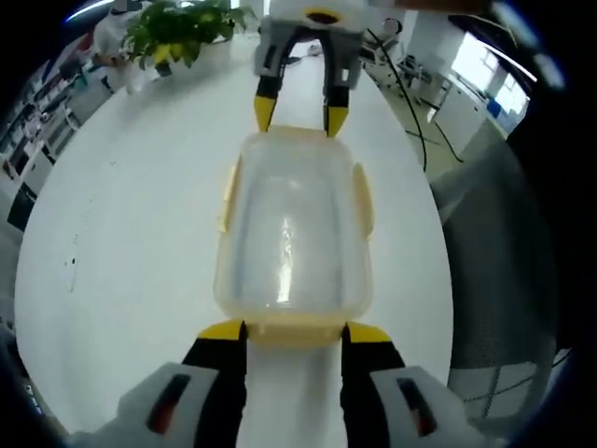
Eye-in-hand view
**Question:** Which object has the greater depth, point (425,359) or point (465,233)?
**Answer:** Point (465,233).

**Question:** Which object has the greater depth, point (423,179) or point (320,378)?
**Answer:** Point (423,179).

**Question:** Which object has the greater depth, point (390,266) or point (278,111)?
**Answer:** Point (278,111).

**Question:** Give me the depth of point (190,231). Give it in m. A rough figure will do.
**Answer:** 0.21 m.

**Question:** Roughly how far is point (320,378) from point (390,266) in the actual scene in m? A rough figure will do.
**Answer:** 0.15 m.

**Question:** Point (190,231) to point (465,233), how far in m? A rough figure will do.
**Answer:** 0.40 m.

